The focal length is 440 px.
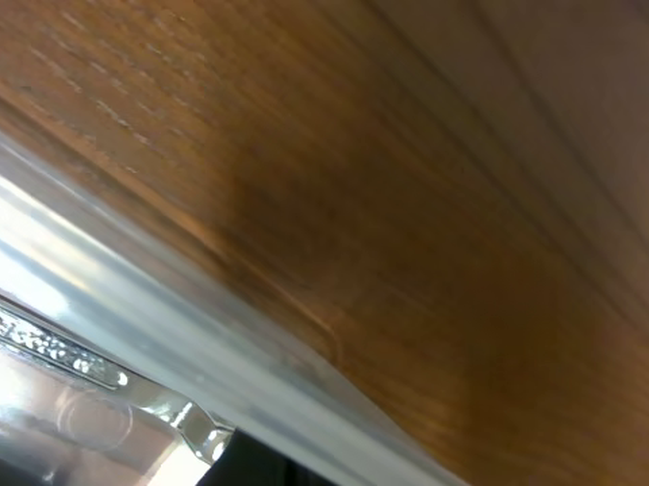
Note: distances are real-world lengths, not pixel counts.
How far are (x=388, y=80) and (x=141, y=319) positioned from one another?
10.5 cm

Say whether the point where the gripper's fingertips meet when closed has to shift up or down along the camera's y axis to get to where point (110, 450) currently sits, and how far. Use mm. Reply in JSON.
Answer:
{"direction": "down", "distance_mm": 29}

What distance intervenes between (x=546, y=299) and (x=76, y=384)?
0.171 m

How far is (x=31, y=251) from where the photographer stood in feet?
0.364

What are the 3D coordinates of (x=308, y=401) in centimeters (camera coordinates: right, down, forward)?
(-0.6, 5.4, 15.0)

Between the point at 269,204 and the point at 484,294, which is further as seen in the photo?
the point at 484,294

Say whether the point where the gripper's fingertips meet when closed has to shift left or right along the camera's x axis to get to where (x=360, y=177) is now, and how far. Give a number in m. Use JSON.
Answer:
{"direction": "right", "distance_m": 0.020}

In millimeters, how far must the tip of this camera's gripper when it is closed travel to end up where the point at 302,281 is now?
52

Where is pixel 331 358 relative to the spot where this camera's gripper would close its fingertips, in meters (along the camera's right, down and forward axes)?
(0.011, 0.005, 0.056)

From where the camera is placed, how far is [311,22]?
12.8 cm

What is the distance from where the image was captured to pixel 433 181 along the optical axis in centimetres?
15.2

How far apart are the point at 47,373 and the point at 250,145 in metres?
0.087

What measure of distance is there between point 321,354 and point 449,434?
68 millimetres

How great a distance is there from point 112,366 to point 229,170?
0.067m

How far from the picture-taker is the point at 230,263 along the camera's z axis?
0.132 m

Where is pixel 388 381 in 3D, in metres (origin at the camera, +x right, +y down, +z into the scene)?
(0.023, 0.050, 0.161)

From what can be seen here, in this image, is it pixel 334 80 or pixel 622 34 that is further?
pixel 622 34

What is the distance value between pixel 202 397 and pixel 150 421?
0.056ft

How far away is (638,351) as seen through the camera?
207mm

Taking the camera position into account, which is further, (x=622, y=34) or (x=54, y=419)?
(x=622, y=34)

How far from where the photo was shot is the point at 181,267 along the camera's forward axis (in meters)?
0.128

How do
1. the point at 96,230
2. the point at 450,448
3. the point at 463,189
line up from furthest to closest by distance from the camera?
1. the point at 450,448
2. the point at 463,189
3. the point at 96,230

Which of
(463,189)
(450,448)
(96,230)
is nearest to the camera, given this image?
(96,230)

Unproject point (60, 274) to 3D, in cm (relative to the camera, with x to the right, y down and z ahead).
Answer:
(-7.2, 0.9, 11.4)

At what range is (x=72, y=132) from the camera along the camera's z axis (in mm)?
110

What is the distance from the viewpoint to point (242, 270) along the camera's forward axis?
0.134 meters

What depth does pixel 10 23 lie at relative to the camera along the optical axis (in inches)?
3.98
